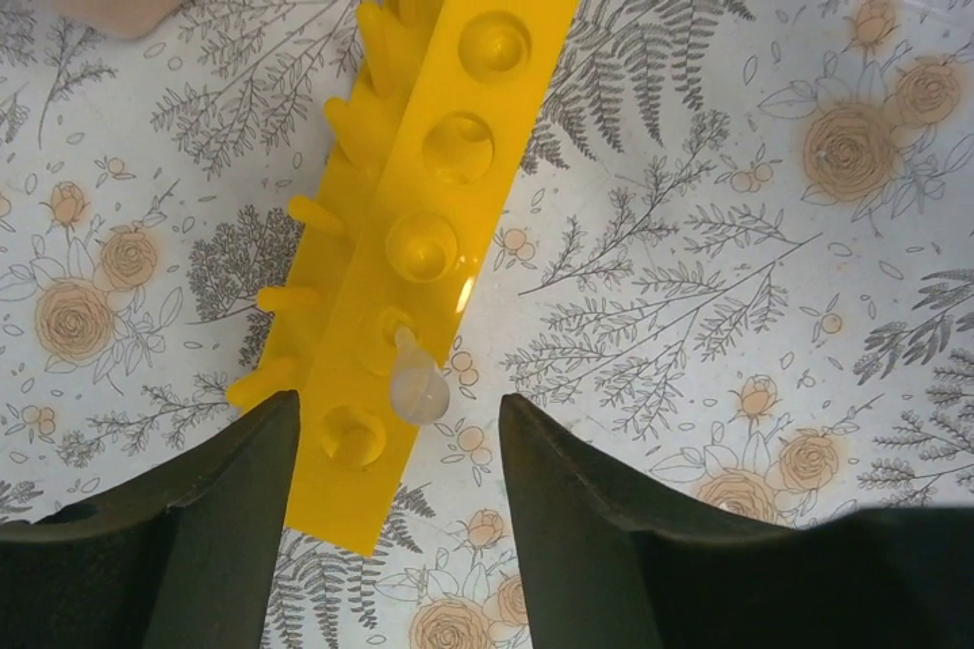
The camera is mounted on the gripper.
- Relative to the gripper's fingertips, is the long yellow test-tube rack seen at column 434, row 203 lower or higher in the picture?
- Higher
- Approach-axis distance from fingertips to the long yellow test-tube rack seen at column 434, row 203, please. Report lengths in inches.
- Approximately 2.5in
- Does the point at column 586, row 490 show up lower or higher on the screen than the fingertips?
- Lower
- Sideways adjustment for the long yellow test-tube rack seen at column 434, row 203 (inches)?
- 0.4in right
